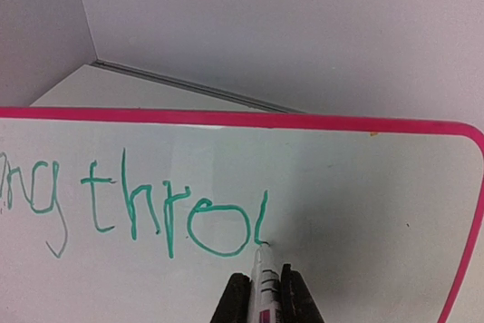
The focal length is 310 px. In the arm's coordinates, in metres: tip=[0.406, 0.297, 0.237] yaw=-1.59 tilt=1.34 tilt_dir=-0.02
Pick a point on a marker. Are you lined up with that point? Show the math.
Marker: at (264, 273)
Spot straight below the gripper: (270, 285)
Offset right in the image: about -0.002 m
Offset up in the image: about 0.002 m
Image right, in the arm's axes = (cos(yaw), sin(yaw)) = (cos(-1.59), sin(-1.59)) = (-0.019, -1.000)
Image up, in the arm's axes = (-sin(yaw), cos(yaw)) = (1.000, -0.019)
Move = offset right * image right + offset up * image up = -0.002 * (-0.019, -1.000) + 0.002 * (1.000, -0.019) = (0.002, 0.002) m
Target = tip + move = (0.406, 0.297) + (0.002, 0.002) = (0.408, 0.299) m
Length of the move = sqrt(0.002^2 + 0.002^2) = 0.003 m
Lined up (within 0.02 m)? 0.003 < 0.02, so yes
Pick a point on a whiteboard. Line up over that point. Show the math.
Whiteboard: at (370, 210)
Spot straight below the gripper: (270, 285)
Offset right in the image: about 0.046 m
Offset up in the image: about 0.040 m
Image right, in the arm's axes = (cos(yaw), sin(yaw)) = (cos(-1.59), sin(-1.59)) = (-0.019, -1.000)
Image up, in the arm's axes = (-sin(yaw), cos(yaw)) = (1.000, -0.019)
Move = offset right * image right + offset up * image up = 0.046 * (-0.019, -1.000) + 0.040 * (1.000, -0.019) = (0.039, -0.047) m
Target = tip + move = (0.406, 0.297) + (0.039, -0.047) = (0.445, 0.250) m
Length of the move = sqrt(0.039^2 + (-0.047)^2) = 0.061 m
Already lined up (within 0.02 m)? 0.061 >= 0.02, so no
